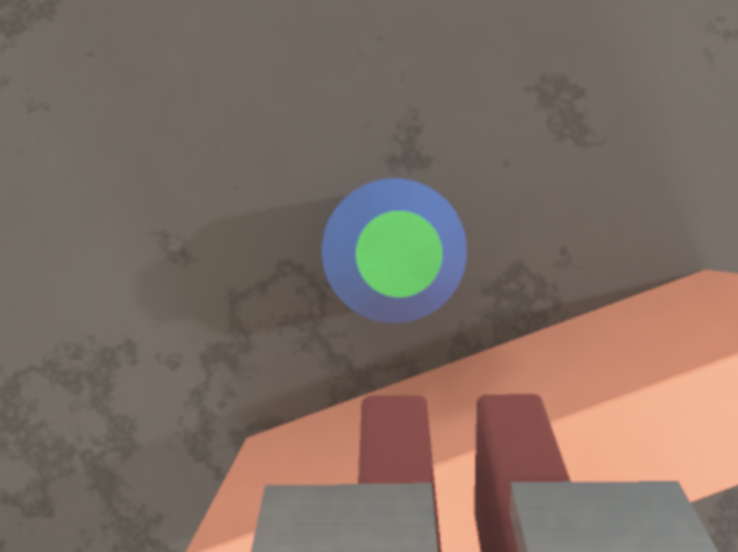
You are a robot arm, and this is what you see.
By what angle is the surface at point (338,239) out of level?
58°
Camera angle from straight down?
3°
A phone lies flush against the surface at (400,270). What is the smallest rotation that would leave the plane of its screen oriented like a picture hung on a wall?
90°
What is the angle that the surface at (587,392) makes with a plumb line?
0°
